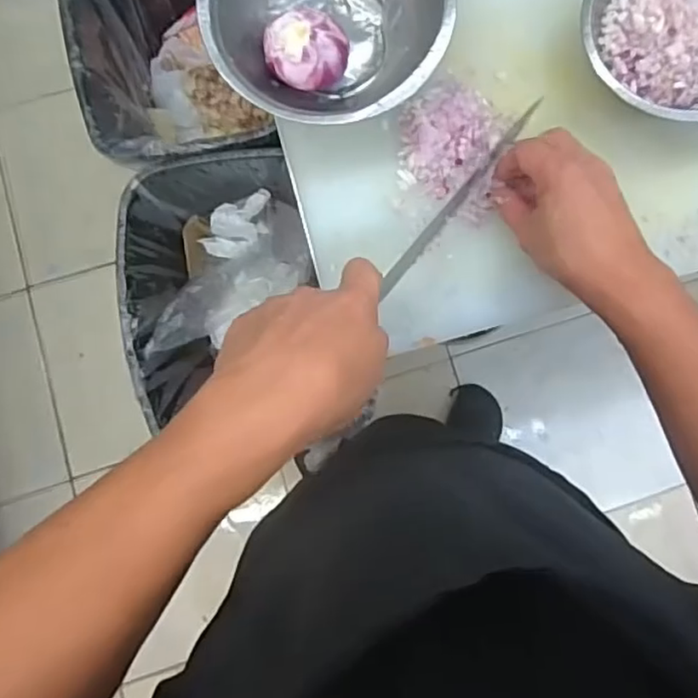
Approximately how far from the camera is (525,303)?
0.440 meters

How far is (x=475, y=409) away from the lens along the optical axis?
4.242 feet

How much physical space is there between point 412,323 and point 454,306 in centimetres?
3.4

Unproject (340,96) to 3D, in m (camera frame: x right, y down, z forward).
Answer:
(-0.005, -0.200, 0.463)

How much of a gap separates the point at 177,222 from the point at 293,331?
72.6cm

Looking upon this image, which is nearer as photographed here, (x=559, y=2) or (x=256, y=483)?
(x=256, y=483)

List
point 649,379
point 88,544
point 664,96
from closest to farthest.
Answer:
point 88,544 < point 649,379 < point 664,96

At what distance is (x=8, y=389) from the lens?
51.66 inches

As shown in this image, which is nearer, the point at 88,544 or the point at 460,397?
the point at 88,544

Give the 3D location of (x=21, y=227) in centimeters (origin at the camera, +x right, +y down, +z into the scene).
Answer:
(-66.0, -26.1, 132.6)

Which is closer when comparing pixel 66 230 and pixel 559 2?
pixel 559 2

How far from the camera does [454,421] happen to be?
1289 mm

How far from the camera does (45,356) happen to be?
1.321 meters

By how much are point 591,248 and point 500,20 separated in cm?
23.5

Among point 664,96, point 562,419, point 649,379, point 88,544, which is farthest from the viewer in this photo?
point 562,419

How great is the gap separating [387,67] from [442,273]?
0.545ft

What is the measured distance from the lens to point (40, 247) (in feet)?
4.342

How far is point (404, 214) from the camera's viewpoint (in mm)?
458

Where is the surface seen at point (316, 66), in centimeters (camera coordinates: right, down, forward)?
(-2.2, -20.5, 42.6)

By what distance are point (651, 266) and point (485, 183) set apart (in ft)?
0.471

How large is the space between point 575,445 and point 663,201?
90.9cm

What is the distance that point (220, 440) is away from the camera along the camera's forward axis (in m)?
0.293

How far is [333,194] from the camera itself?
1.504 feet
